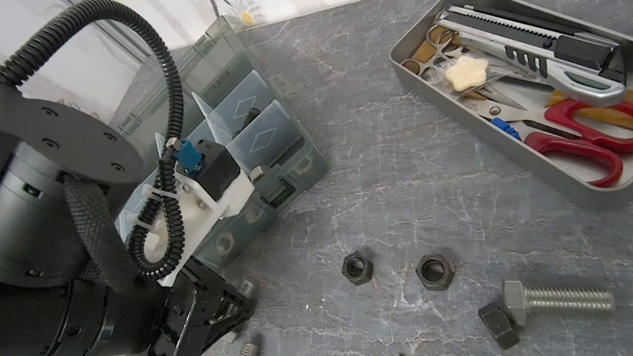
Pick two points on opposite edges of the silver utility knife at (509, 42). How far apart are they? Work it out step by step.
Real size: about 14.6 cm
Edge pixels: (437, 19), (625, 80)
Apparent size = sqrt((625 - 437)^2 + (80 - 19)^2) = 198 px
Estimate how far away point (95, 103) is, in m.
0.711
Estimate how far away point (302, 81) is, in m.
0.414
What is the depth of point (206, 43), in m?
0.577
